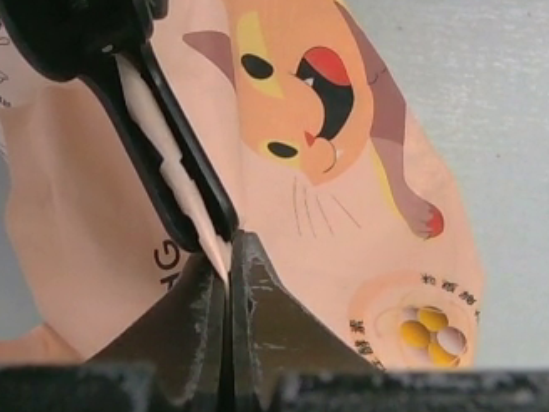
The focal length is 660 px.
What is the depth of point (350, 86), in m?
0.204
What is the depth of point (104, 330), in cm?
15.1
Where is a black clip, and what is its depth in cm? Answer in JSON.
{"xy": [71, 5], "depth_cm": 11.6}
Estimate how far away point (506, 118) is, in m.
0.283
